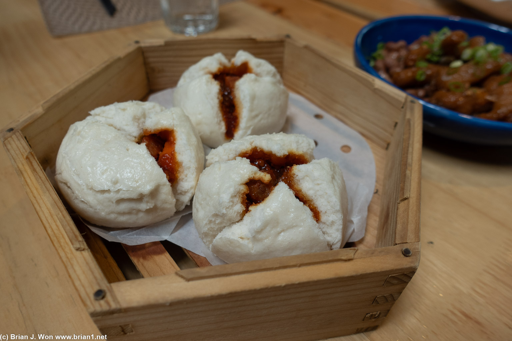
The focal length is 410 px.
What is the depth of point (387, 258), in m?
0.154
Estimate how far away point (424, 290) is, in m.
0.203
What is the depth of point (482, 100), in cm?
26.7
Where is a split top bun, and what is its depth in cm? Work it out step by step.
Location: (269, 198)
Edge pixels: (194, 200), (346, 198)
Span in pixels = √((346 - 194)² + (200 - 198)²) = 152 px
Real span ≈ 7.1 cm
Distance from the camera = focal length · real span / span in pixels = 410 · 7.1 / 152 = 19.2 cm
